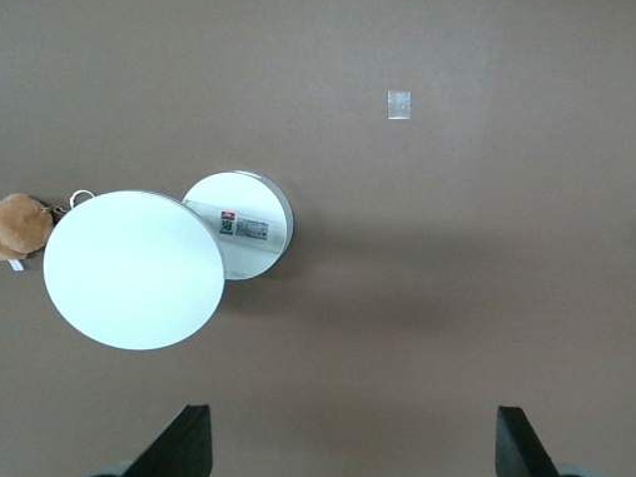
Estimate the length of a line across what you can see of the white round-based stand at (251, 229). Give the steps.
Physical span: about 11.1 cm
Edges: (219, 173), (271, 264)
Span in the image = sqrt((271 - 219)^2 + (264 - 173)^2) = 105 px
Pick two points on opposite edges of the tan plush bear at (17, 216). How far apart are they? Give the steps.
Physical span: about 7.3 cm
Edges: (17, 194), (17, 258)
Span in the image = 258 - 194 = 64 px
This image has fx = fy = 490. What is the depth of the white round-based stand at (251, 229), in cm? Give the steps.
Depth = focal length * physical span / span in the image = 490 * 11.1 / 105 = 51.8 cm
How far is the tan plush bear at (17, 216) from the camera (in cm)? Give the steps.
Depth = focal length * physical span / span in the image = 490 * 7.3 / 64 = 55.9 cm
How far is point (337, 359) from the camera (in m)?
0.583
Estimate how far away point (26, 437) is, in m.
0.602
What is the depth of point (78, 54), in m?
0.516
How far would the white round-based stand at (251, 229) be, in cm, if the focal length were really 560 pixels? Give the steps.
Depth = focal length * physical span / span in the image = 560 * 11.1 / 105 = 59.2 cm
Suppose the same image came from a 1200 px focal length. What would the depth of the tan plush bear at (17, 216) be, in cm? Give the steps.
Depth = focal length * physical span / span in the image = 1200 * 7.3 / 64 = 136.9 cm
